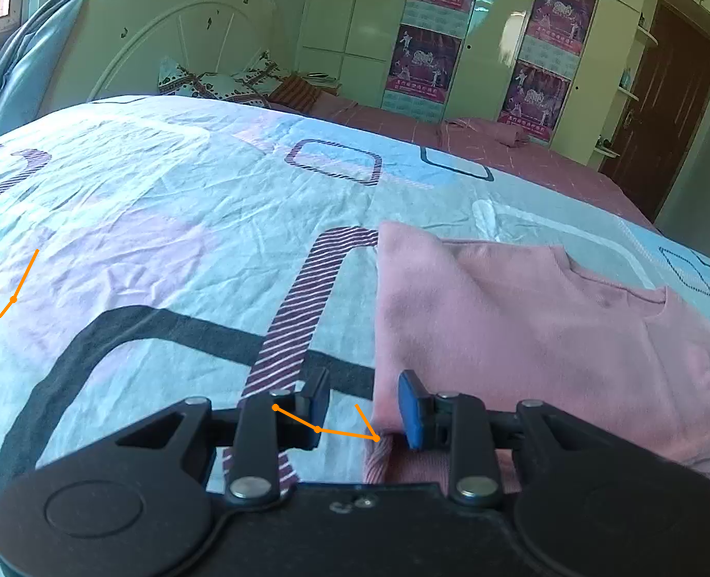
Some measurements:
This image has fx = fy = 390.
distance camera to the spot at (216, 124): 44.4 cm
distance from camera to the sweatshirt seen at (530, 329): 24.8 cm
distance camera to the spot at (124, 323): 19.0 cm
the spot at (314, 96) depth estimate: 160.4 cm
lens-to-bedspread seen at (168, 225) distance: 26.7 cm
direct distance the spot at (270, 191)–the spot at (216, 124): 19.1 cm
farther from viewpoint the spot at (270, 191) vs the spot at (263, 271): the spot at (270, 191)
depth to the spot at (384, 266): 27.1 cm
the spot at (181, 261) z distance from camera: 24.0 cm
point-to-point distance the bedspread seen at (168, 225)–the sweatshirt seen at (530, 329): 27.6 cm
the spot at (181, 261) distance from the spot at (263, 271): 5.7 cm
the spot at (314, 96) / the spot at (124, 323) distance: 167.6 cm
